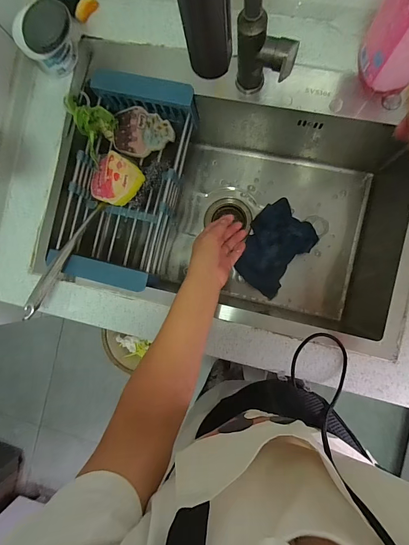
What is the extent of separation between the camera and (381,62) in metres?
0.44

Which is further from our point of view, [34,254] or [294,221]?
[294,221]

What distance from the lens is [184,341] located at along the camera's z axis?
38.8cm

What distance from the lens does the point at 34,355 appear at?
1447 millimetres

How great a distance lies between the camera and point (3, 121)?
0.55m

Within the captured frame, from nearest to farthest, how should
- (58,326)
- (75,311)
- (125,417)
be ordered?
(125,417) → (75,311) → (58,326)

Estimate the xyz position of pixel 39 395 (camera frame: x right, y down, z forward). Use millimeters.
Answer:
(-785, 586, 1456)

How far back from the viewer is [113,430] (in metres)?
0.33

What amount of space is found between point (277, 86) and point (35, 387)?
5.185 ft

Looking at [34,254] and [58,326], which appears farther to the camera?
[58,326]

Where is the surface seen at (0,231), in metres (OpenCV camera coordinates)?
(-0.382, -0.076, 0.571)

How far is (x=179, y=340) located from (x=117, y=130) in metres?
0.45

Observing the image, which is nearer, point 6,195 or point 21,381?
point 6,195

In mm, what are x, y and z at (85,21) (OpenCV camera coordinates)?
(-218, -462, 561)

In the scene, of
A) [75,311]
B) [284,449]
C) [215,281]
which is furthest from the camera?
[75,311]

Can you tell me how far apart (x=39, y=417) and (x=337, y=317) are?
1.43 metres

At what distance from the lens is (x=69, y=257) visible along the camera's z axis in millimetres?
560

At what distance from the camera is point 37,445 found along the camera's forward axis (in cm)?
138.4

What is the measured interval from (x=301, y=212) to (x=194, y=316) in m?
0.43

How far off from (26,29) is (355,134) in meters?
0.63

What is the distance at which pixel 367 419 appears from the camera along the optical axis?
1187mm

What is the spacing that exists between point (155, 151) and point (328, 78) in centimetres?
33.8

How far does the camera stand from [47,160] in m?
0.58
